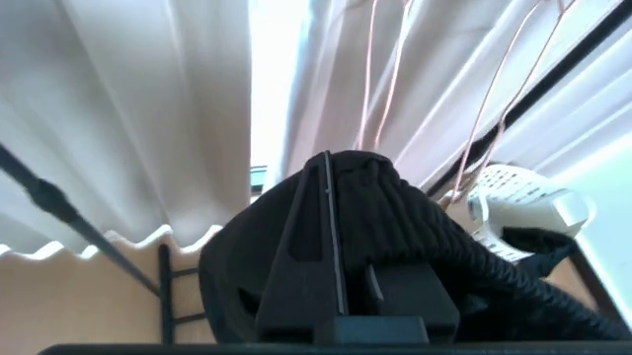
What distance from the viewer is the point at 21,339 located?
1.04 metres

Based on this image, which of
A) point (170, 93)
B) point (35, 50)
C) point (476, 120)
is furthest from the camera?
point (476, 120)

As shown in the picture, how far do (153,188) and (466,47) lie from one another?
0.81 meters

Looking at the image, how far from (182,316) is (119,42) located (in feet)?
3.15

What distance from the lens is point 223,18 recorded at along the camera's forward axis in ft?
1.68

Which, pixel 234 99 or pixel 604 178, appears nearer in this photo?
pixel 234 99

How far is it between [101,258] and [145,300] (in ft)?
0.80

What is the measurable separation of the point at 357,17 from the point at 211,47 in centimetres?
26.5

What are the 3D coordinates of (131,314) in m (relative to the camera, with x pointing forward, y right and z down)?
(1.122, -0.636, 0.480)

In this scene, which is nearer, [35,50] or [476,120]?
[35,50]

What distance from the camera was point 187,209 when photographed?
1032 mm

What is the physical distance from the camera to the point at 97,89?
58.2cm

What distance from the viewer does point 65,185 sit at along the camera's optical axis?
0.83m

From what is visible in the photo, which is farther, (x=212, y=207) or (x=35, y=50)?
(x=212, y=207)

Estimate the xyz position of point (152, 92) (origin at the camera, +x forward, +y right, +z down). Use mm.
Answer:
(604, -302, -160)

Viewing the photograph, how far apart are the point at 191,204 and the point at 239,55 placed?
1.987ft

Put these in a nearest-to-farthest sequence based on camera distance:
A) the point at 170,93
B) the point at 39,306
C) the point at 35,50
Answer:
the point at 35,50
the point at 170,93
the point at 39,306

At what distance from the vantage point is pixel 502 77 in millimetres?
804

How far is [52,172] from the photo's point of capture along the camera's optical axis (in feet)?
2.54

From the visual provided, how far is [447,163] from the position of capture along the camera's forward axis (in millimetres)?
1129

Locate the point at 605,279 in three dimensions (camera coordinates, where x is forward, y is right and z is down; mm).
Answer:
(1365, 1239, 436)

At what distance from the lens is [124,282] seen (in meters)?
1.17

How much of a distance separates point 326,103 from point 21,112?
607mm
